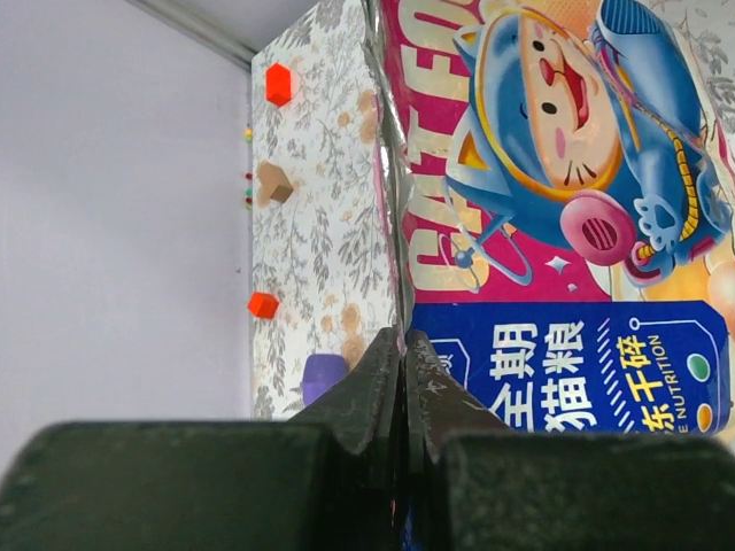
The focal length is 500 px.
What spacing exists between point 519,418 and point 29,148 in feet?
1.968

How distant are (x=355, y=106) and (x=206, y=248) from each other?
0.275m

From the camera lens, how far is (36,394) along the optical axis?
0.497 metres

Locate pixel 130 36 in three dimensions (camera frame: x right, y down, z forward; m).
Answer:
(-0.316, -0.321, 0.689)

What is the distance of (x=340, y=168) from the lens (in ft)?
1.985

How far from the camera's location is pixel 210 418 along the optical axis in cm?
61.6

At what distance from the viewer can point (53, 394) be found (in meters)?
0.507

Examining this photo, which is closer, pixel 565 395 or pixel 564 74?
pixel 565 395

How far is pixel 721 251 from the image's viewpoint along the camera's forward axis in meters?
0.205

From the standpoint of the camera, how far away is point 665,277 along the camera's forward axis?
0.192m

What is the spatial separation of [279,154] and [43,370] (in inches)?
14.88

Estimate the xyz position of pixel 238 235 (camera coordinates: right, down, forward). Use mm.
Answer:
(-184, -57, 730)

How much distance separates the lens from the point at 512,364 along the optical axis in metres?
0.161

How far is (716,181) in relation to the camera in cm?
21.5

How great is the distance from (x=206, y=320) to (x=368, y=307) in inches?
9.55

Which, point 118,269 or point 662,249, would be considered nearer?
point 662,249

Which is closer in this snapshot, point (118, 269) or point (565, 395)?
point (565, 395)

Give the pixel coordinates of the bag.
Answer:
(575, 230)
